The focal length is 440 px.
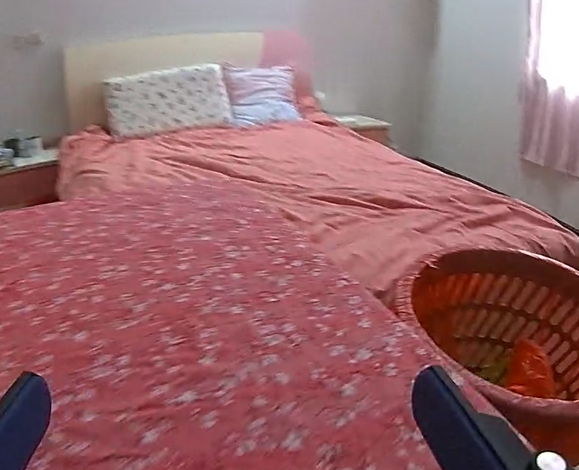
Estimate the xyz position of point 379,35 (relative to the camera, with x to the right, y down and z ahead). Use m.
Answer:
(0.697, -1.464, 2.955)

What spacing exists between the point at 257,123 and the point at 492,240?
1628 millimetres

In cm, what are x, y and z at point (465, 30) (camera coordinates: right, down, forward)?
(133.1, -149.1, 277.6)

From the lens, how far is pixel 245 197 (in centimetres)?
62.0

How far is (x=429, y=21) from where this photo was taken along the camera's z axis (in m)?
3.063

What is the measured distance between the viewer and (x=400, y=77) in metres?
3.157

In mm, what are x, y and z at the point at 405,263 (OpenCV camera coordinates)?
(260, 62, 957)

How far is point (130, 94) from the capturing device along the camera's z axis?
7.055 feet

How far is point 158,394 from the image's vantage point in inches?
10.47

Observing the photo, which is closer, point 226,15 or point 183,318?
point 183,318

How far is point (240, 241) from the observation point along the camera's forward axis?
48.6 cm

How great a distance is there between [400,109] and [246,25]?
1.379 meters

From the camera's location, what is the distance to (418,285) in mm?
457

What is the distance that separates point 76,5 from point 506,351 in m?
2.572

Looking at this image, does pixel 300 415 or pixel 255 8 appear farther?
pixel 255 8

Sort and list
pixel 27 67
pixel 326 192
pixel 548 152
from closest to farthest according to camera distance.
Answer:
pixel 326 192
pixel 27 67
pixel 548 152

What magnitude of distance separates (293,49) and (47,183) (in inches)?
67.39

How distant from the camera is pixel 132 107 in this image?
7.045 feet

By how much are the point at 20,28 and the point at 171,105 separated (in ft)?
3.369

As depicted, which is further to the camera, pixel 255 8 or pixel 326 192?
pixel 255 8

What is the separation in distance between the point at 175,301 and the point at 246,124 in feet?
6.977

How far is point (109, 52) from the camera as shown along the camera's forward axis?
2156 mm

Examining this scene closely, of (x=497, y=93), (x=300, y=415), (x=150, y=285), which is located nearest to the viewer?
(x=300, y=415)
